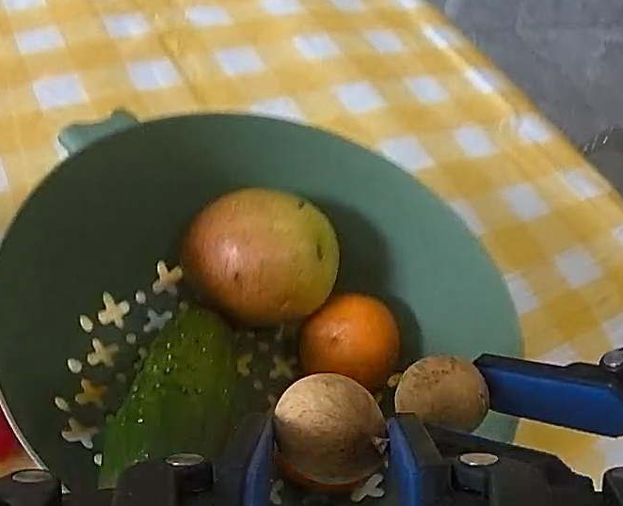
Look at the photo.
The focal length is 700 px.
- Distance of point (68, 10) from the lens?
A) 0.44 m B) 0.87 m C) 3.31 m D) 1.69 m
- A
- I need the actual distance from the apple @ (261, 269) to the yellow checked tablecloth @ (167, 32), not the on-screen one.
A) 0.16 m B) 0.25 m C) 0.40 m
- B
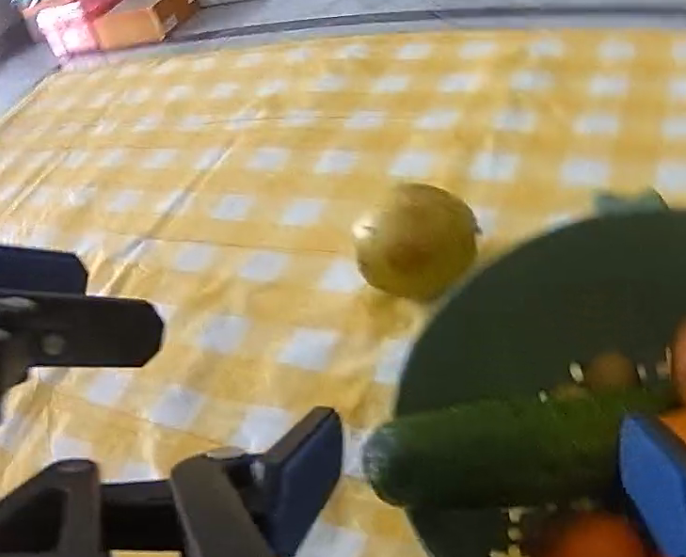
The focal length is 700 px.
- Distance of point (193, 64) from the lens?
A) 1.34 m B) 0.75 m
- B
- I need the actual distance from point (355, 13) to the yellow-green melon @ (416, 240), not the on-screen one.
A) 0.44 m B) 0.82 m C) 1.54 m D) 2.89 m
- C
